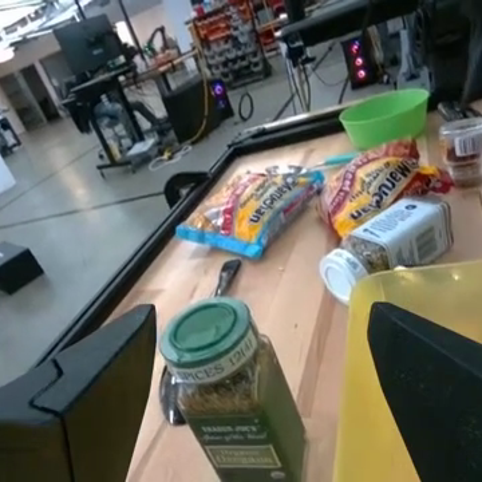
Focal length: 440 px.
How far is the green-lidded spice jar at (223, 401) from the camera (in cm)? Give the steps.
Actual size ~ 5.3 cm
Edge pixels: (184, 417), (284, 377)
Size in pixels = sqrt((284 - 184)**2 + (417 - 377)**2) = 108 px
Distance = focal length * actual size / size in pixels = 440 * 5.3 / 108 = 21.6 cm
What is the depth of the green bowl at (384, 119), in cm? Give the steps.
Actual size ~ 10.5 cm
Edge pixels: (344, 129), (425, 108)
Size in pixels = sqrt((425 - 344)**2 + (129 - 108)**2) = 84 px
Distance = focal length * actual size / size in pixels = 440 * 10.5 / 84 = 55.0 cm
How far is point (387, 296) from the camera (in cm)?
25.0
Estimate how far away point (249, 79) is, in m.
5.28
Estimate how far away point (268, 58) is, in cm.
543.3
